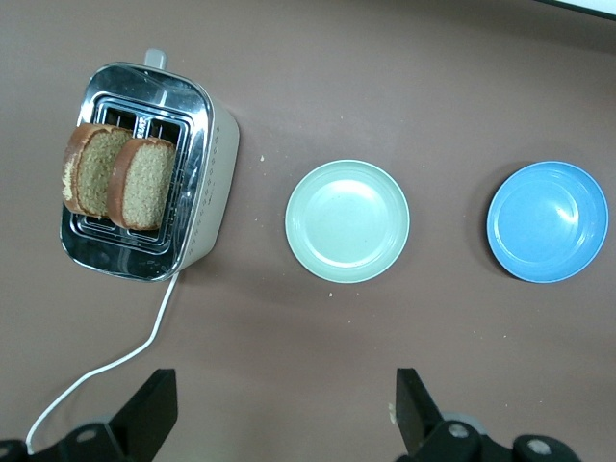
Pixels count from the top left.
Is the steel toaster at (146, 100) right of the gripper or left of it? left
What vertical jog, in the gripper's own frame, puts the fingertips in line with the steel toaster at (146, 100) in millimetres? up 192
